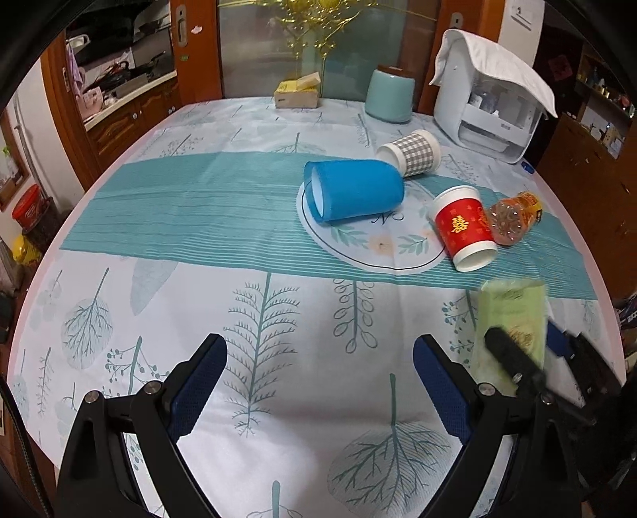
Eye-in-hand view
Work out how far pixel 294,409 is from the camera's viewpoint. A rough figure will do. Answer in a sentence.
From the look of it, pixel 294,409 is 0.16 m from the camera.
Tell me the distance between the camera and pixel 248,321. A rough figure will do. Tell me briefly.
Pixel 248,321 appears at a camera distance of 0.20 m.
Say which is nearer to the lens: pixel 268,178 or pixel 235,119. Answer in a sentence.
In the comparison between pixel 268,178 and pixel 235,119, the closer to the camera is pixel 268,178.
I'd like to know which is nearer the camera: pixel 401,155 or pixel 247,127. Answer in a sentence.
Looking at pixel 401,155 and pixel 247,127, the camera sits closer to pixel 401,155.
